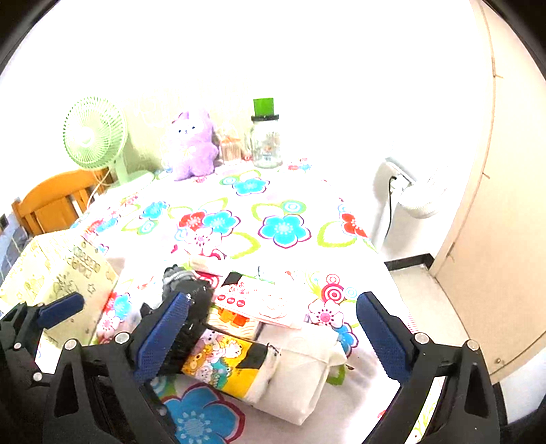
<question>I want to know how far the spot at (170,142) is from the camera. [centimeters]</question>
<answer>50.8 cm.</answer>
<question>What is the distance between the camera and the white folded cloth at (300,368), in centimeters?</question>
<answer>13.9 cm.</answer>
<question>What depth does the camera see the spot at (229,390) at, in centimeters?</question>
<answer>11.7 cm.</answer>
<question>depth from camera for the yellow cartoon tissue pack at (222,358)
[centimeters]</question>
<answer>14.3 cm.</answer>
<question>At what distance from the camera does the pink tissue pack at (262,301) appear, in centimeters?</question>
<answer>19.2 cm.</answer>
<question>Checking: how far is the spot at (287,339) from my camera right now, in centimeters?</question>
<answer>16.4 cm.</answer>
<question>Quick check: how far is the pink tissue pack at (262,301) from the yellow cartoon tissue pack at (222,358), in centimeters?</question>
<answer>6.8 cm.</answer>
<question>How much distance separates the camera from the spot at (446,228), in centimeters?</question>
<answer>93.8 cm.</answer>
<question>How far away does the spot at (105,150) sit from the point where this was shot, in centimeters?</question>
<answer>37.4 cm.</answer>
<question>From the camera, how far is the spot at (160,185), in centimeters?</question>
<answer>52.0 cm.</answer>
